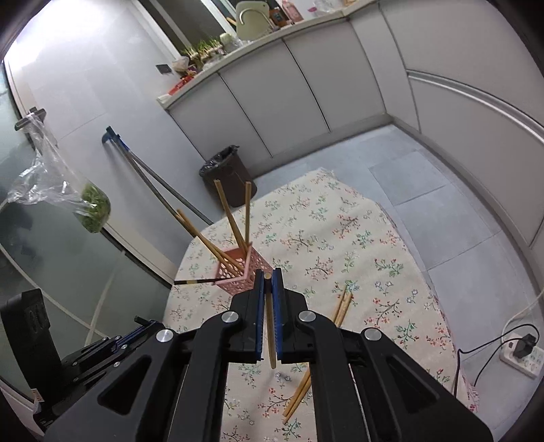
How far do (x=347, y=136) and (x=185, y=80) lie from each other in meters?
1.182

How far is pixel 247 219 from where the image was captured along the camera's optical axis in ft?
1.165

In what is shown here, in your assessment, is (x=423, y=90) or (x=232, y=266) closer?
(x=232, y=266)

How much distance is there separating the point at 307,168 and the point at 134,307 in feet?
3.586

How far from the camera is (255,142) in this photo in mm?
1238

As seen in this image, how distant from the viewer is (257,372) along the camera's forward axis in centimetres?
29.1

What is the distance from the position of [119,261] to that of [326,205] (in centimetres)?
58.9

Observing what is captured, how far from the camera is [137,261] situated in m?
0.542

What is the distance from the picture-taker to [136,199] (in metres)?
0.732

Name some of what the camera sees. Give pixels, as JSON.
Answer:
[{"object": "holder", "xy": [237, 271]}, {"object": "bamboo chopstick", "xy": [270, 326]}, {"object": "dark chopstick", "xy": [197, 281]}]

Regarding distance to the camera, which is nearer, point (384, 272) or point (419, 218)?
point (384, 272)

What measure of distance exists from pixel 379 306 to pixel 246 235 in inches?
10.03

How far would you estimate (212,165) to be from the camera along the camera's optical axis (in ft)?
4.102

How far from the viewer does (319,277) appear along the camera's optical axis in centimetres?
37.0

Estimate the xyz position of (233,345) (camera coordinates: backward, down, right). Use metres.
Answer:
(-0.066, 0.043, -0.012)

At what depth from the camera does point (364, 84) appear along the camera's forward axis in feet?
3.044

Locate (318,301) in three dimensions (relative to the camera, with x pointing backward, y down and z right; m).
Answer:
(-0.337, 0.132, 0.086)

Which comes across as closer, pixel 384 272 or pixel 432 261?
pixel 384 272
